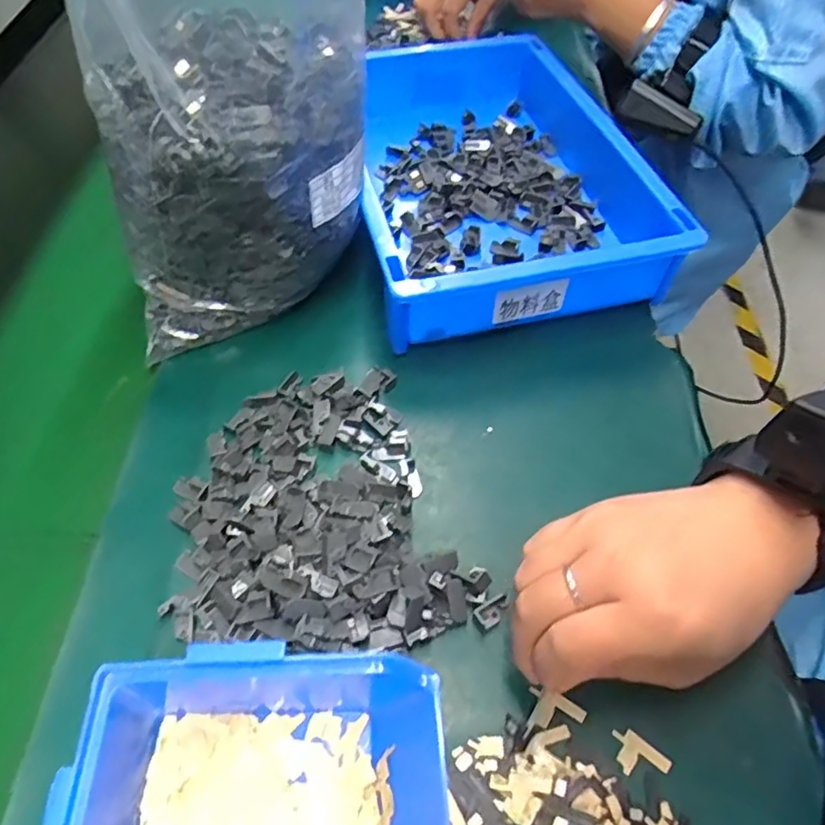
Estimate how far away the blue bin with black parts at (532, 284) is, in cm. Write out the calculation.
Endpoints: (366, 227), (702, 227)
Physical span ≈ 26.5 cm
Apparent span = 702 − 366 = 336 px
Focal length ≈ 620 px
Depth = focal length × physical span / apparent span = 620 × 26.5 / 336 = 48.9 cm
